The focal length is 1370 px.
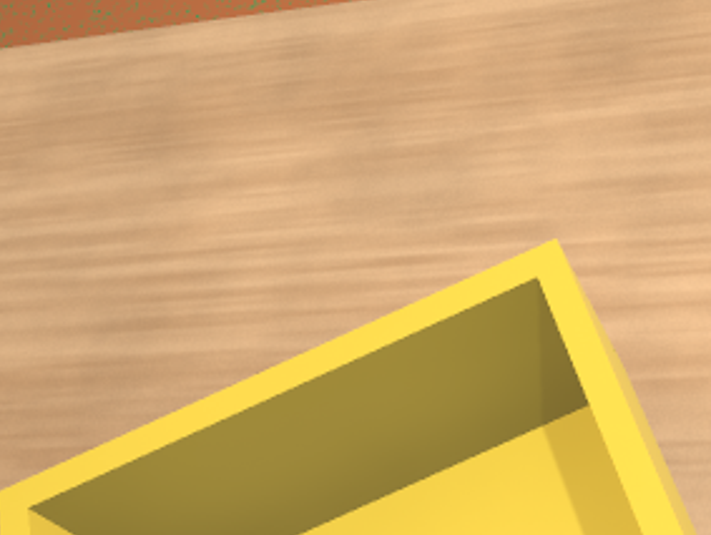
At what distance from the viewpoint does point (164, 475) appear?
321 millimetres

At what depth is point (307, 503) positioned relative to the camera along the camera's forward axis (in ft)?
1.150

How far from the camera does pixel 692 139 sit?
1.239 ft

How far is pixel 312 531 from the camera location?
1.189 ft
